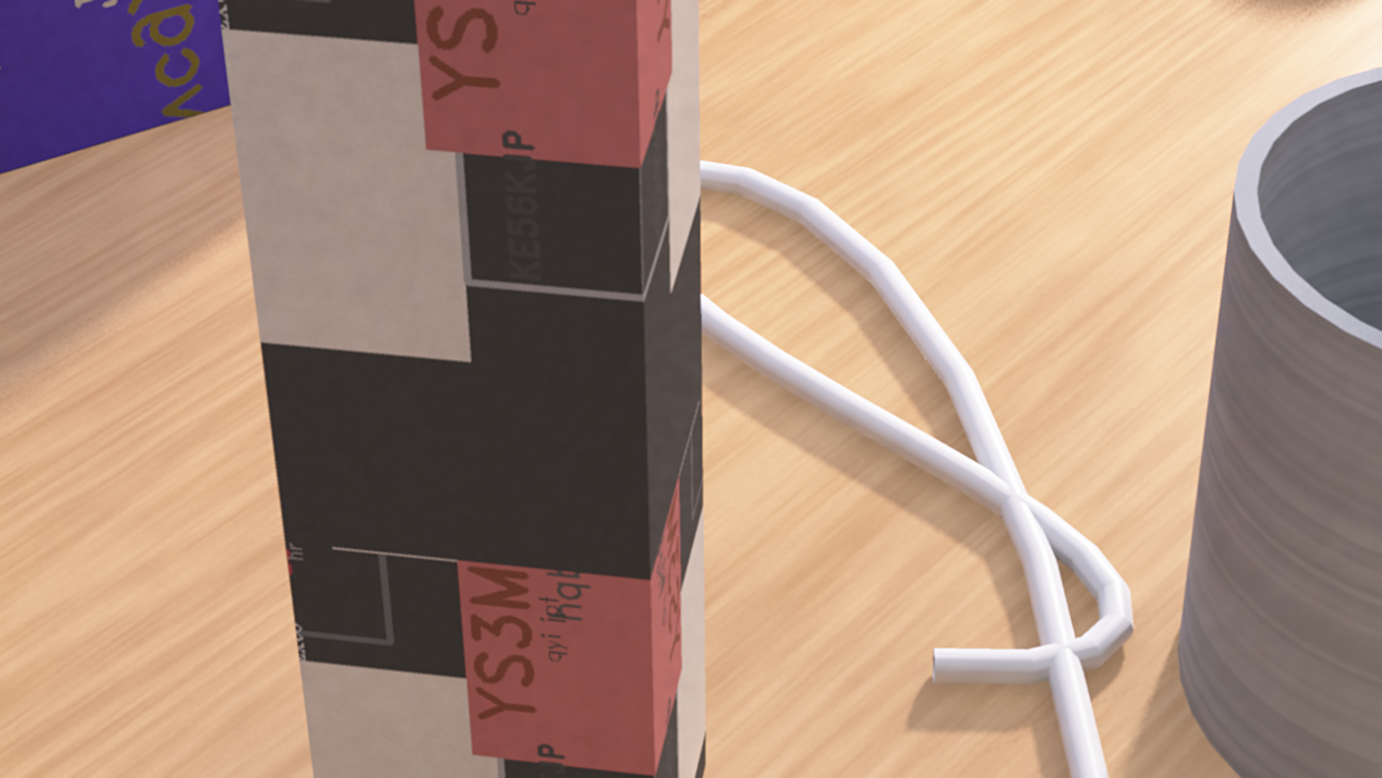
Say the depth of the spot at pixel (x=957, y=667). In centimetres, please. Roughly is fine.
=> 43 cm
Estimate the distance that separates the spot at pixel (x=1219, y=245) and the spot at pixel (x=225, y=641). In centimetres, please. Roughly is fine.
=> 19 cm
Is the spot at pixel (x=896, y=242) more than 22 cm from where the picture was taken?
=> yes
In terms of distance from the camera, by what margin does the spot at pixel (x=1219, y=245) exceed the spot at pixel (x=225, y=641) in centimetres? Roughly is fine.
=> 8 cm
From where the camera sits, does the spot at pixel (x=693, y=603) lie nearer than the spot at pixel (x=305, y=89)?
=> no
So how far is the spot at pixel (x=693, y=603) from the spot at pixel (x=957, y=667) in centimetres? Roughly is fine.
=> 6 cm
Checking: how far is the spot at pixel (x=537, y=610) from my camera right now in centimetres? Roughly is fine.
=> 35 cm
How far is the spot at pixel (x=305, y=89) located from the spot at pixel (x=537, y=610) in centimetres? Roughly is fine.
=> 7 cm
